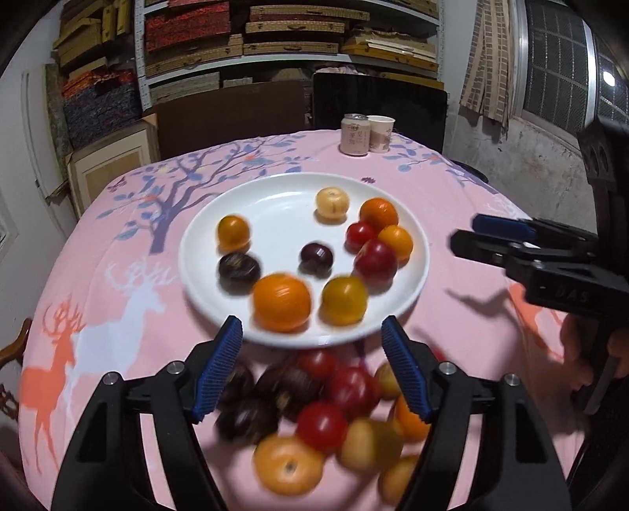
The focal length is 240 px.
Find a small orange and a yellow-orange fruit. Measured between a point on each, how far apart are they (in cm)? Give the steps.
Small orange: pixel (396, 241), depth ≈ 22.2 cm
Yellow-orange fruit: pixel (344, 301), depth ≈ 17.7 cm
Gap in the image plane ≈ 7.5 cm
Depth gap = 22.2 - 17.7 = 4.5 cm
Straight-line distance = sqrt(gap in the image plane^2 + depth gap^2) = sqrt(7.5^2 + 4.5^2) = 8.7 cm
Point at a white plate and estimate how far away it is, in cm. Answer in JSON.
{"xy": [275, 204], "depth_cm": 31.7}
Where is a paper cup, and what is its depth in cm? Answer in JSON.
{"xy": [380, 133], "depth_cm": 48.6}
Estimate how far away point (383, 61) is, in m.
1.08
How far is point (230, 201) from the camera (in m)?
0.29
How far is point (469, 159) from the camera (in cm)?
134.8
